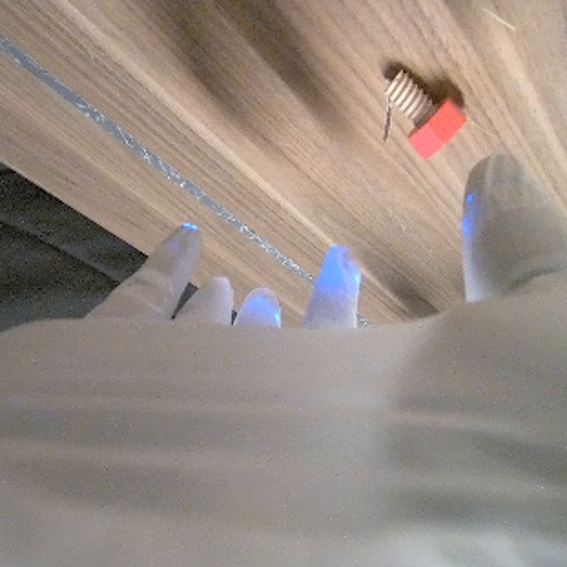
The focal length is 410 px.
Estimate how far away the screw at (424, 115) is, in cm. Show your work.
True span ≈ 3.4 cm
Edge pixels: (390, 81), (448, 139)
Span in the image = √((448 − 390)² + (139 − 81)²) = 82 px
Depth = focal length × true span ÷ span in the image = 410 × 3.4 ÷ 82 = 17.0 cm
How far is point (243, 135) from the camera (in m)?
0.257
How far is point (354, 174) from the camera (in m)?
0.248
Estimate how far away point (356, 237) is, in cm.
31.4
